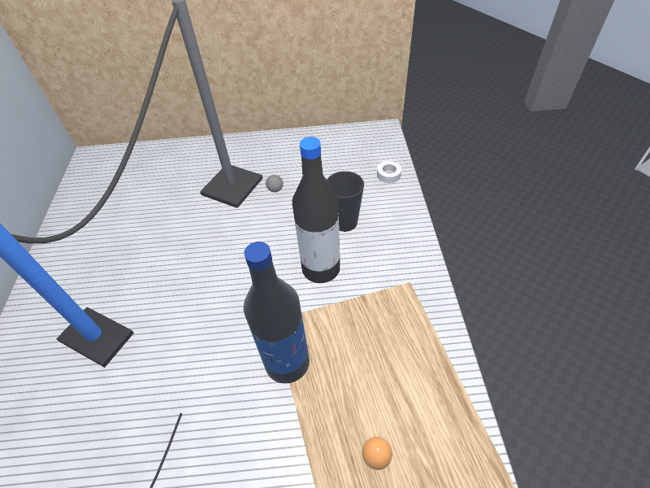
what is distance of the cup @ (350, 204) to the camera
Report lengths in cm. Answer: 82.6 cm
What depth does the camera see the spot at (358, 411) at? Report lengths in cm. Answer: 66.5 cm
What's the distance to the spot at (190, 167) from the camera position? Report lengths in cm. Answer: 105.2 cm
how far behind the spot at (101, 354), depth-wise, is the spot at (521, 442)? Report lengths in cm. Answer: 65.7 cm
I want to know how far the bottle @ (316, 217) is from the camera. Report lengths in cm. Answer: 67.6 cm
